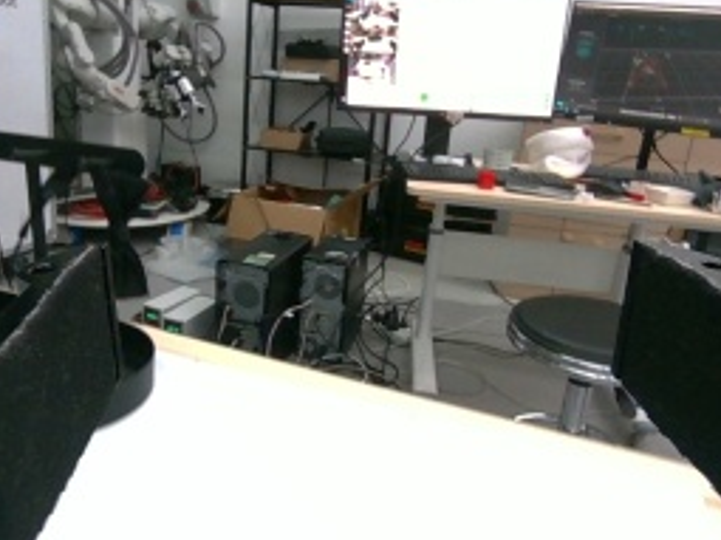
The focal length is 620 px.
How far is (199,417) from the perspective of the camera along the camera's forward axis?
0.469 metres

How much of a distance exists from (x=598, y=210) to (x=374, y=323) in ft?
3.292

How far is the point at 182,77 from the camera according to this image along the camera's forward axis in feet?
9.854

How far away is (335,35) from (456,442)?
311.9cm

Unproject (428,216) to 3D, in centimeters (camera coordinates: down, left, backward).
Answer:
(-25.5, -31.0, -293.4)

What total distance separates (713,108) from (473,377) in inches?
39.30

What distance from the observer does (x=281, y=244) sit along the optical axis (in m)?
1.937

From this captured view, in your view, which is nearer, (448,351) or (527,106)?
(527,106)

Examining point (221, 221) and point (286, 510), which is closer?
point (286, 510)

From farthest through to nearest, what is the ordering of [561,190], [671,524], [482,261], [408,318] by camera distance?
[408,318] > [482,261] > [561,190] > [671,524]

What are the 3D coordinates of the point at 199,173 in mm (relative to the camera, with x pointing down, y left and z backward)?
(-559, 940, -3487)

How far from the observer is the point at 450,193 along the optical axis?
1.479 metres

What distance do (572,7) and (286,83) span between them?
79.11 inches

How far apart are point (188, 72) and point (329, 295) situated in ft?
5.833

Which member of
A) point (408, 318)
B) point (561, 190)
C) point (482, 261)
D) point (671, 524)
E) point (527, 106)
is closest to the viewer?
point (671, 524)

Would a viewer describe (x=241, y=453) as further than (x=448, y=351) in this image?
No

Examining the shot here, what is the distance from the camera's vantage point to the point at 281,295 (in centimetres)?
183.0

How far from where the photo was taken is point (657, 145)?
92.48 inches

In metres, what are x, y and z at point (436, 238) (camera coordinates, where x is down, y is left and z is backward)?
(-0.098, -0.231, -1.943)

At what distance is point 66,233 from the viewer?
8.848 ft

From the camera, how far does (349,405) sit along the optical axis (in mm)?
509

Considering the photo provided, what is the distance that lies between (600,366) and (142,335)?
2.749ft

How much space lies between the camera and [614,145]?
86.70 inches
